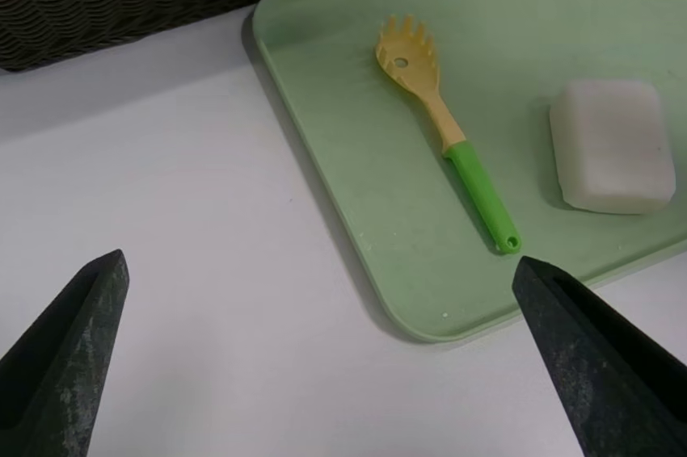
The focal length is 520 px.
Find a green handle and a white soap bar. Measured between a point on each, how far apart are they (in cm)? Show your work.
Green handle: at (461, 154), depth ~ 32.0 cm
White soap bar: at (615, 166), depth ~ 30.5 cm
Difference across the image ~ 8.7 cm
Depth difference = 32.0 - 30.5 = 1.5 cm
Distance = sqrt(difference across the image**2 + depth difference**2) = sqrt(8.7**2 + 1.5**2) = 8.8 cm
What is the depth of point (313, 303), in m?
0.303
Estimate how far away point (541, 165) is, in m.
0.335
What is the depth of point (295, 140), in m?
0.336
